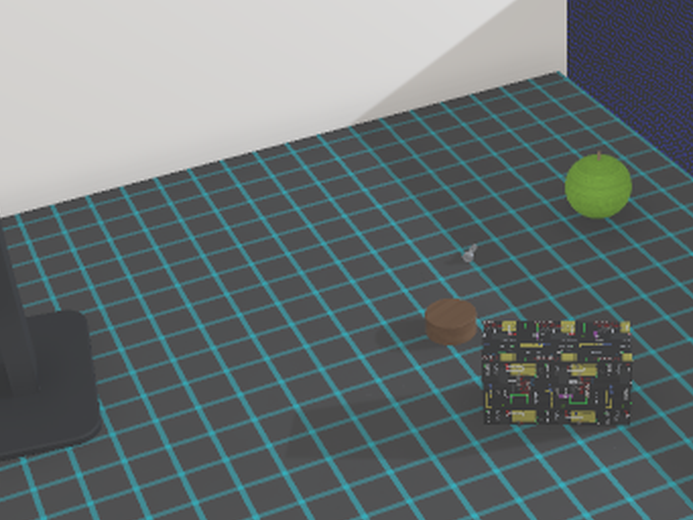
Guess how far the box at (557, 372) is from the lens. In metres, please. By my estimate, the box at (557, 372) is 1.29 m from the camera.
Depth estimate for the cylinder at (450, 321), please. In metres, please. In this image, the depth of the cylinder at (450, 321) is roughly 1.44 m.
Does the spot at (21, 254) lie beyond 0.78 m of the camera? Yes
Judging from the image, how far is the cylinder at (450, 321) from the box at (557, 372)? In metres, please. The segment joining the cylinder at (450, 321) and the box at (557, 372) has a length of 0.17 m.
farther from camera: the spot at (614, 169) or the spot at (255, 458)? Of the spot at (614, 169) and the spot at (255, 458), the one with the larger depth is the spot at (614, 169).
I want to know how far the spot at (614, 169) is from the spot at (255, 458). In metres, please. The actual distance between the spot at (614, 169) and the spot at (255, 458) is close to 0.53 m.
